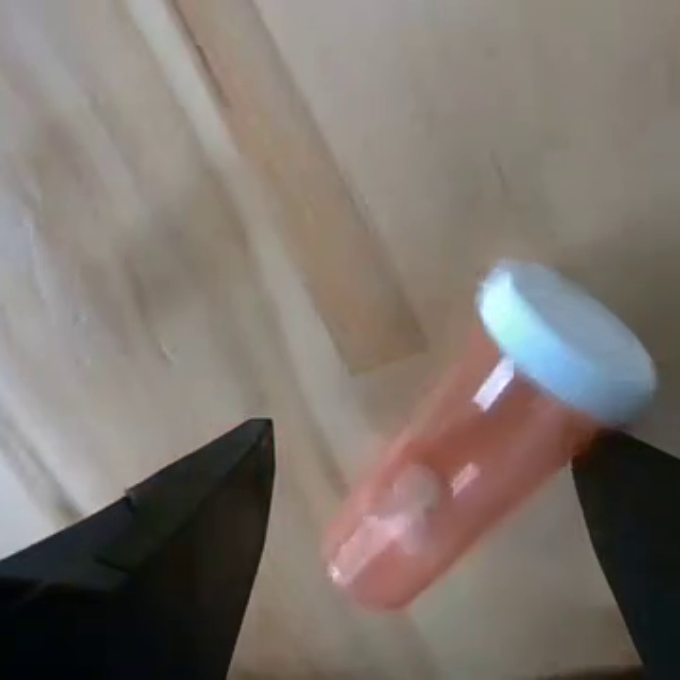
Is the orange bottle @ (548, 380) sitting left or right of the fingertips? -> right
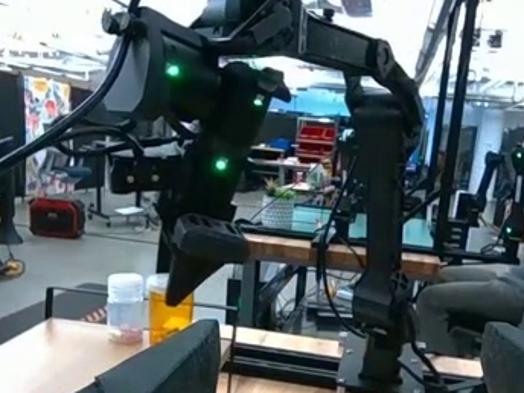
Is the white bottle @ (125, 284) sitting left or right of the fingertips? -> left
